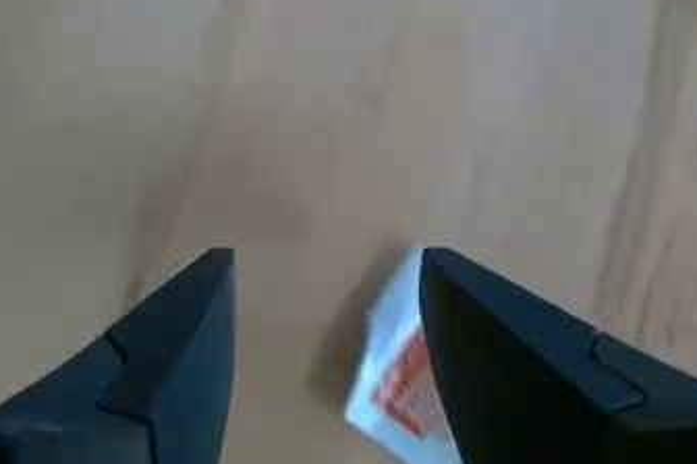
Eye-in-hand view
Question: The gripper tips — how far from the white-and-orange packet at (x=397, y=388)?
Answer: roughly 35mm

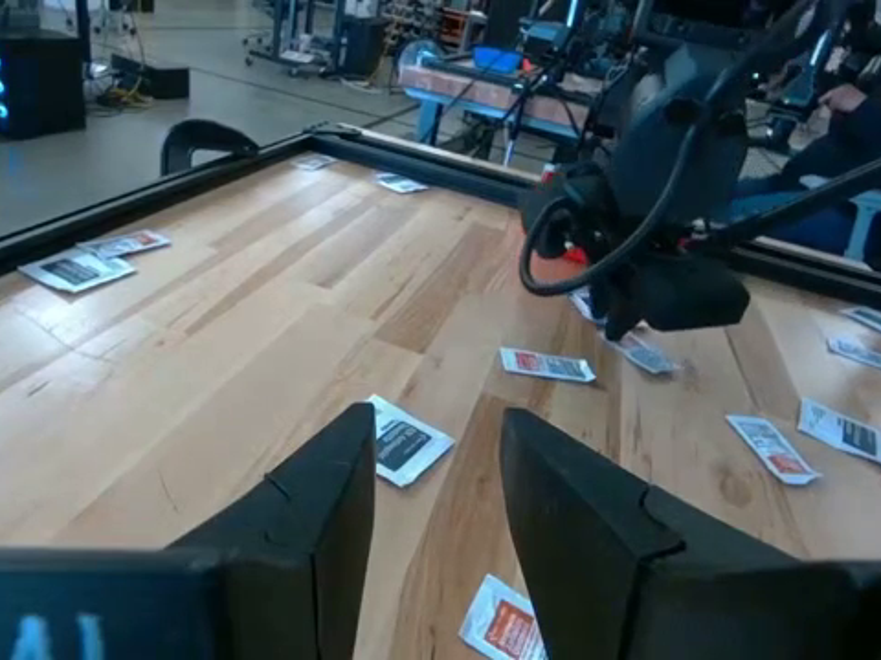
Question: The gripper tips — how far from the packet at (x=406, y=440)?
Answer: roughly 222mm

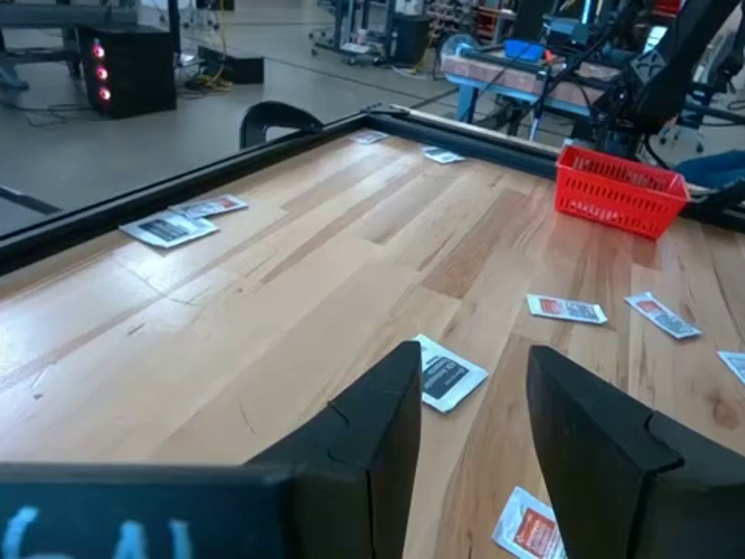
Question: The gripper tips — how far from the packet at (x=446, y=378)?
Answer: roughly 217mm

